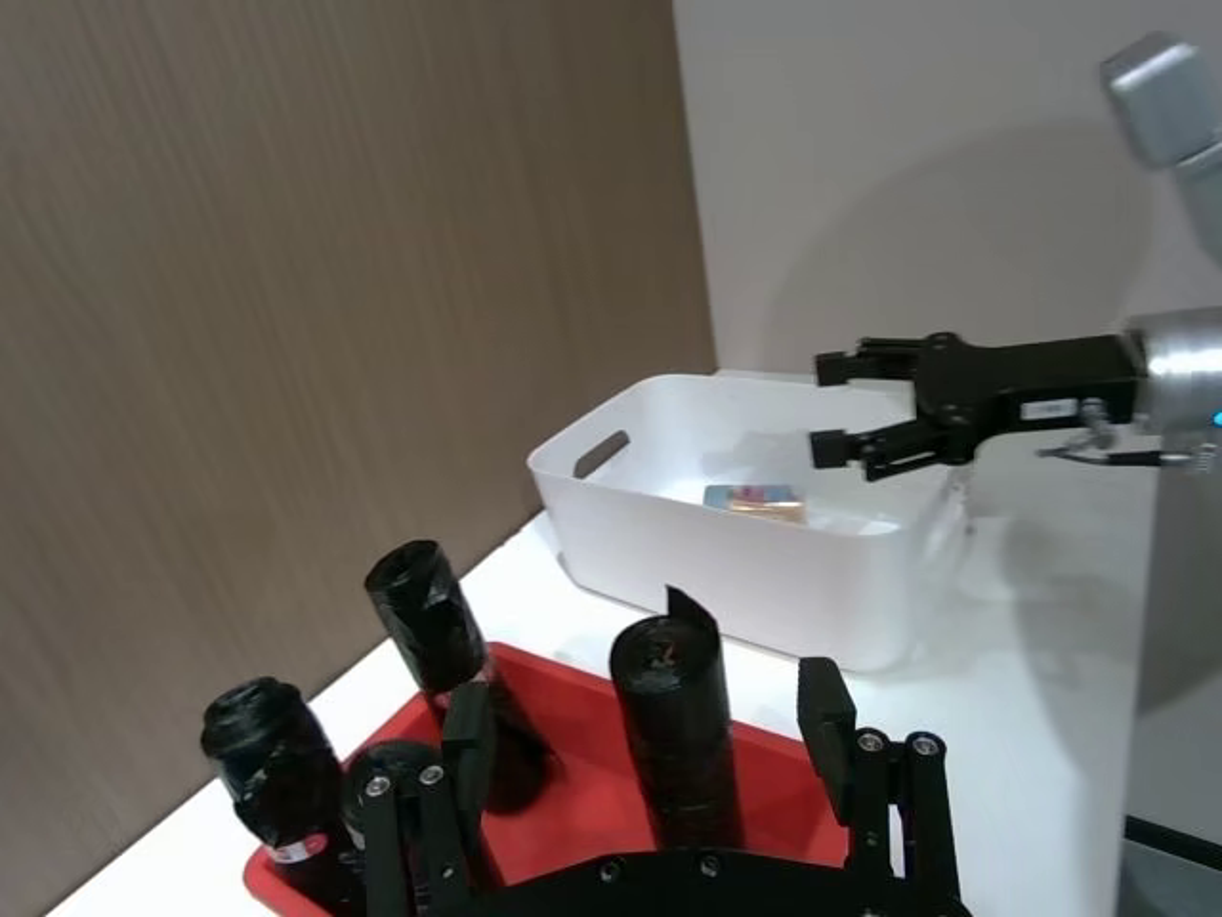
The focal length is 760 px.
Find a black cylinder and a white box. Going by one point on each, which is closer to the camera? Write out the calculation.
Black cylinder: pixel (669, 673), depth ≈ 27.5 cm
White box: pixel (833, 587), depth ≈ 44.9 cm
Depths: 27.5 < 44.9
Closer to the camera: black cylinder
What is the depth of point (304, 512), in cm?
53.1
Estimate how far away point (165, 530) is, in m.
0.454
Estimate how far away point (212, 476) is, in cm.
47.5
